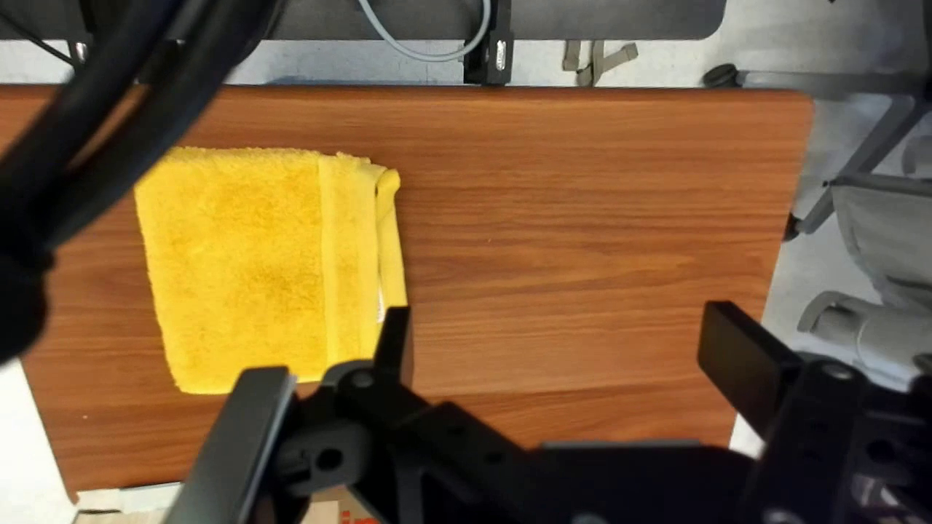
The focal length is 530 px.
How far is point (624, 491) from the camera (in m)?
0.083
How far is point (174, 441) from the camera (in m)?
0.442
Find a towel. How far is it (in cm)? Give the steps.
Position in the image: (240, 270)
Endpoints: (148, 273), (402, 260)
Size in pixels = sqrt((402 - 148)^2 + (273 - 260)^2) = 254 px
Actual size ≈ 16.2 cm
Depth = focal length * actual size / size in pixels = 530 * 16.2 / 254 = 33.8 cm
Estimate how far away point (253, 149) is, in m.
0.338
